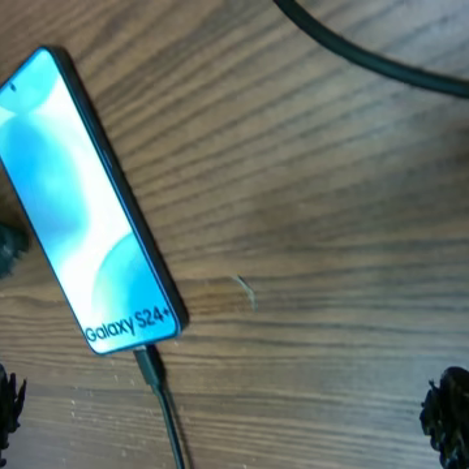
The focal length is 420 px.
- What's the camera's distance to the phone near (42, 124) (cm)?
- The distance between the lens and the phone near (42, 124) is 21.8 cm.
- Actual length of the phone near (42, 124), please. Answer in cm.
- In real life, the phone near (42, 124) is about 15.6 cm long.
